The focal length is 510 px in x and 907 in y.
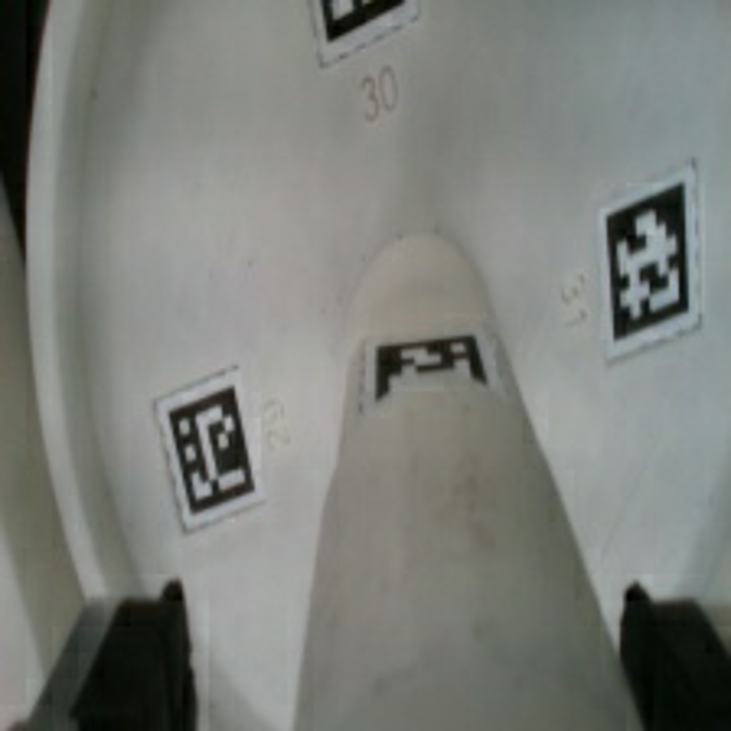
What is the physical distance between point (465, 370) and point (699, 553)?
0.328 ft

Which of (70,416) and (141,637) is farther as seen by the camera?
(70,416)

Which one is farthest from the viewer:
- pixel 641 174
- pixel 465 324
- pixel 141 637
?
pixel 641 174

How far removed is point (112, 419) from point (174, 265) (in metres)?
0.033

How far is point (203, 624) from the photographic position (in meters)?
0.164

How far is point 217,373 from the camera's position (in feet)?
0.487

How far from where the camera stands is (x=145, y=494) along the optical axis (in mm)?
156

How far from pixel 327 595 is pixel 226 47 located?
96mm

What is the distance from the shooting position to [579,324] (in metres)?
0.142

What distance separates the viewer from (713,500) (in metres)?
0.147

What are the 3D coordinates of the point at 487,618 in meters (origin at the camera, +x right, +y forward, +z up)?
(0.012, 0.052, -0.015)

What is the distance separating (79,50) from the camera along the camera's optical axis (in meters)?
0.127

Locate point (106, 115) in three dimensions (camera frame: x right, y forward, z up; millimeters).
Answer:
(-69, 135, 36)

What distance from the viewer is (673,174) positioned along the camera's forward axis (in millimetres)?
133

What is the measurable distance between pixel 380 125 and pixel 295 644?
0.094 meters

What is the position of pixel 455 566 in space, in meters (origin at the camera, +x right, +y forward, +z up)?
(0.009, 0.056, -0.013)

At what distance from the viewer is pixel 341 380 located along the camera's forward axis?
0.147 m

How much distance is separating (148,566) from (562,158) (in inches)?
5.42

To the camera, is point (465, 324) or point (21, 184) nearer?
point (465, 324)

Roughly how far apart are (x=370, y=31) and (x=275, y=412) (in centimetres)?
6.5

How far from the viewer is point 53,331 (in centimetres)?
13.5

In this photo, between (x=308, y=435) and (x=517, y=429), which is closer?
(x=517, y=429)

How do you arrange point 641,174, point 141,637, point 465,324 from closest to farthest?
point 141,637
point 465,324
point 641,174
